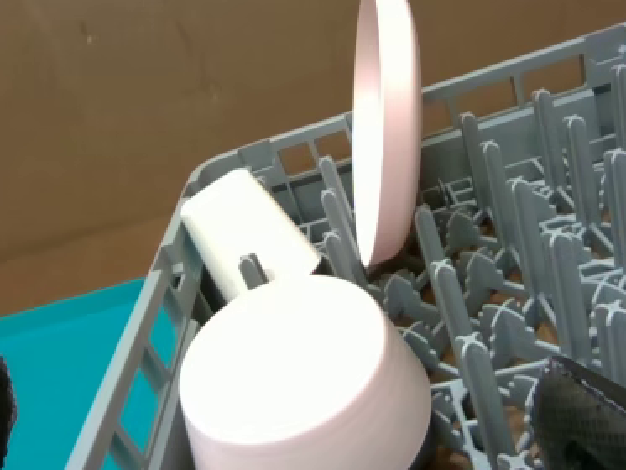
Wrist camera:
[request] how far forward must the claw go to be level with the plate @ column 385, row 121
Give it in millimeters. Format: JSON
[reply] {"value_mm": 188}
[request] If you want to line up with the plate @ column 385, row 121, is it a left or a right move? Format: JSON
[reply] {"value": "right"}
